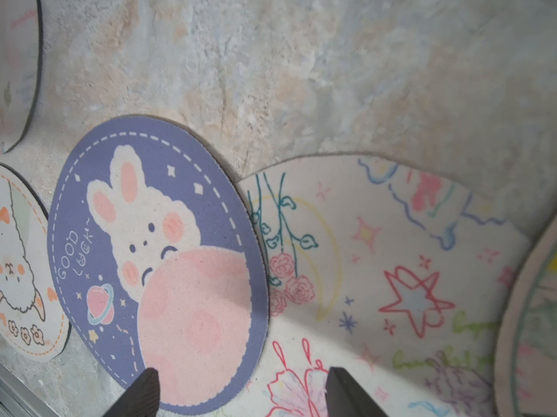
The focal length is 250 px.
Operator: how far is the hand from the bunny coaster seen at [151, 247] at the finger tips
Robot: Around 9.2 cm.
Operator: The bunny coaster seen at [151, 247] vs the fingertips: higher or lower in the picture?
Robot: Higher.
